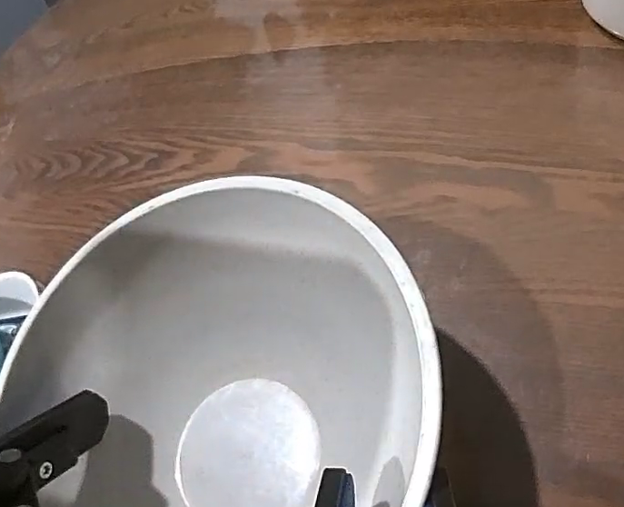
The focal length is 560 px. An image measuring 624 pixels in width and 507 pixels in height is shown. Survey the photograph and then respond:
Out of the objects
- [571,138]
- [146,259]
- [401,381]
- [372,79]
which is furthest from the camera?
[372,79]

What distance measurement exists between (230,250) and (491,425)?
0.317ft

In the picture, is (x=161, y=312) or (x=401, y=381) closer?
(x=401, y=381)

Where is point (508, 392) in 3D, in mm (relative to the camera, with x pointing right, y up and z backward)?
(60, -42, -159)

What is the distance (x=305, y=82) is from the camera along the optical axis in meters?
0.282

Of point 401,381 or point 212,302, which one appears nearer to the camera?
point 401,381

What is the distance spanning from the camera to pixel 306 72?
0.287 m

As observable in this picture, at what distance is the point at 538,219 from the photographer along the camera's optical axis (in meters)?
0.189

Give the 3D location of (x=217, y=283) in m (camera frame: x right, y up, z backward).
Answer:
(-0.030, -0.009, -0.178)

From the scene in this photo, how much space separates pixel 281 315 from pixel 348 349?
0.087ft

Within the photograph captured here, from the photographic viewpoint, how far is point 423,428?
0.103 m

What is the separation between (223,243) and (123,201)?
0.131m

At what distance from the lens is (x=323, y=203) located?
0.148 metres

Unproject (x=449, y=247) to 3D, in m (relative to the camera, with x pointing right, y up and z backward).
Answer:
(0.049, 0.003, -0.195)

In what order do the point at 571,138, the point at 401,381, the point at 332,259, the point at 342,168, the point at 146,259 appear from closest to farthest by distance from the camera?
the point at 401,381
the point at 332,259
the point at 146,259
the point at 571,138
the point at 342,168

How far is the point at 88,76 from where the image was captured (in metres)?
0.395

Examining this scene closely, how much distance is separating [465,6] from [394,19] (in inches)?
1.55

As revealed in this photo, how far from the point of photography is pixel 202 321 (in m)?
0.181

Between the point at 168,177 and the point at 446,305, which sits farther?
the point at 168,177

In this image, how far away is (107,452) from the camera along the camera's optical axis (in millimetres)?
172

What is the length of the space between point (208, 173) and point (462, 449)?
0.176 m

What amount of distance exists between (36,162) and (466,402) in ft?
1.061

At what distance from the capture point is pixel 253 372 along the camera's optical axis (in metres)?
0.181
